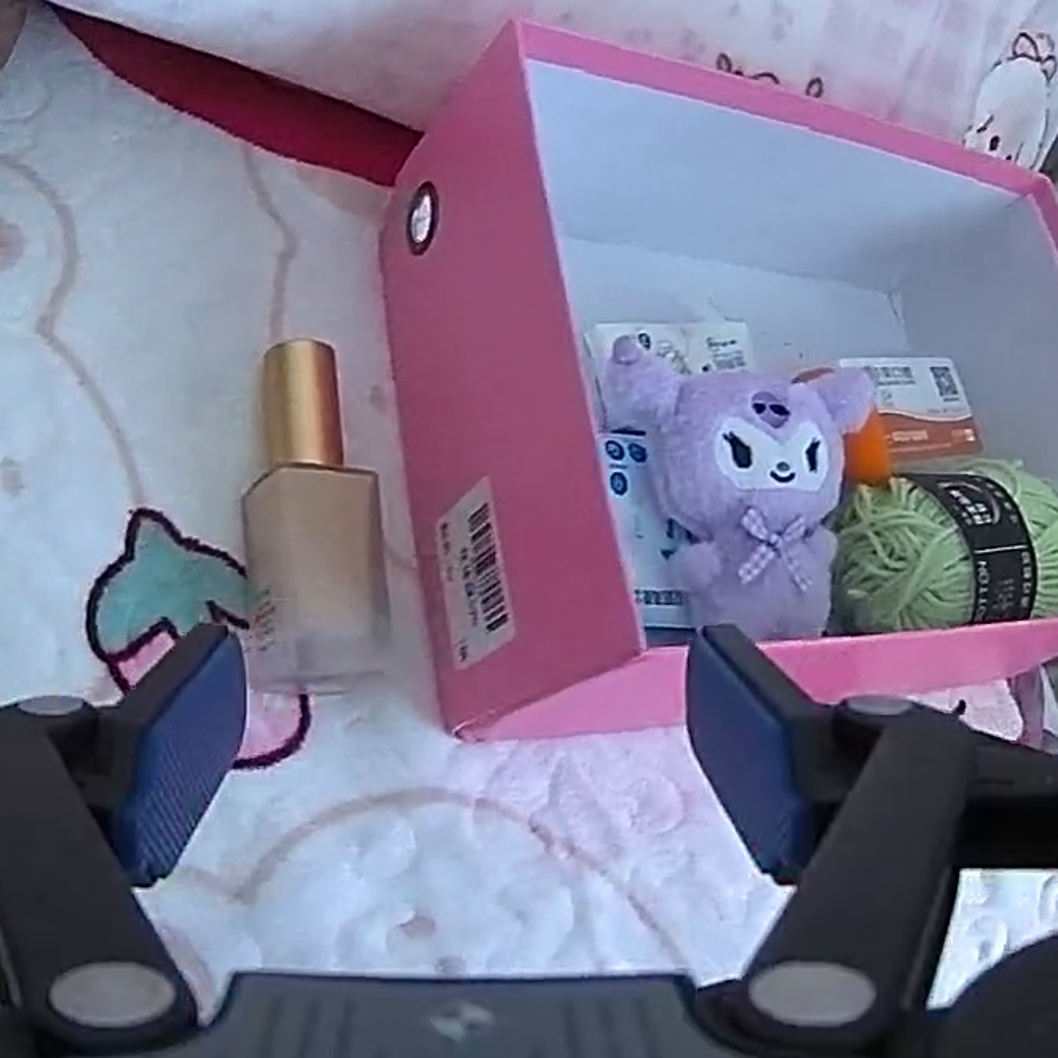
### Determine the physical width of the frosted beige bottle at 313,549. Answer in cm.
4.1 cm

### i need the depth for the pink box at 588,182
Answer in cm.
45.0 cm

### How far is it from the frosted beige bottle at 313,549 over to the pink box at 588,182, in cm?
18.7 cm

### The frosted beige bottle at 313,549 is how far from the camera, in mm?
344 mm

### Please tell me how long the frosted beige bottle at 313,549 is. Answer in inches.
4.4 in

